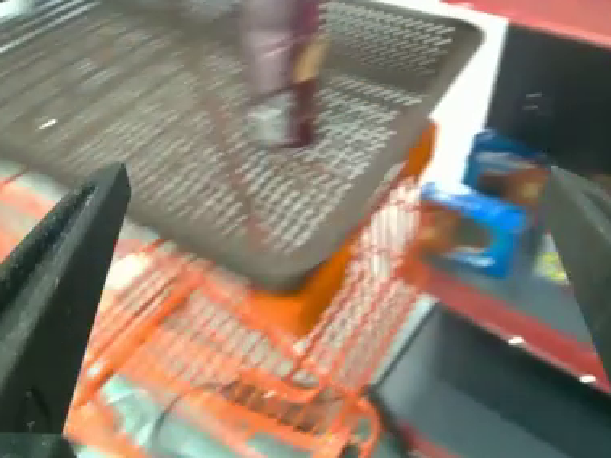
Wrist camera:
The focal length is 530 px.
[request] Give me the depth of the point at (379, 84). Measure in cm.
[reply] Roughly 54.4 cm
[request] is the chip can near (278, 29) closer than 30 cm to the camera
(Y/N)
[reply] N
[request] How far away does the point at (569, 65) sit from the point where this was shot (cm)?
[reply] Roughly 67.4 cm
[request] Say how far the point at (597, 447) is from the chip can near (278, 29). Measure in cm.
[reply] Roughly 92.5 cm
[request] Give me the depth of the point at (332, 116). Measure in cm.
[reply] Roughly 51.4 cm
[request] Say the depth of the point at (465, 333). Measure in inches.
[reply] Roughly 42.0 in
